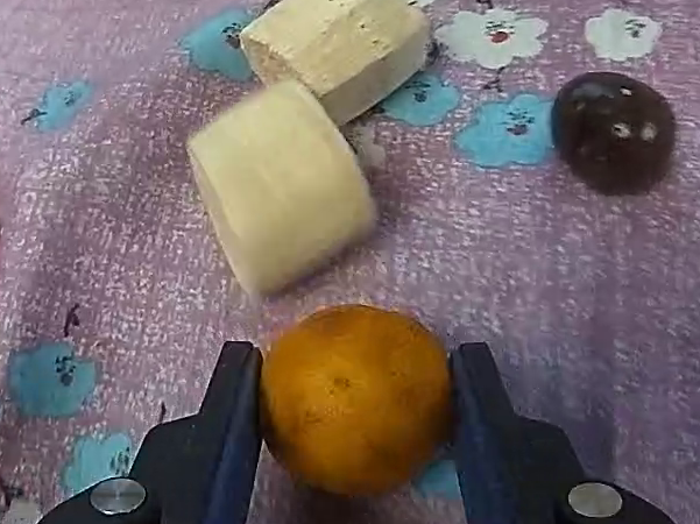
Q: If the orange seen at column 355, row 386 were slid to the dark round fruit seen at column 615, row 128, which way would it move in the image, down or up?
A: Up.
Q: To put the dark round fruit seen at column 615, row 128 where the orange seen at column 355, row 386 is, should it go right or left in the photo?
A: Left.
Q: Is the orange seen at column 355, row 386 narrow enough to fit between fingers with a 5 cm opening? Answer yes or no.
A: Yes.
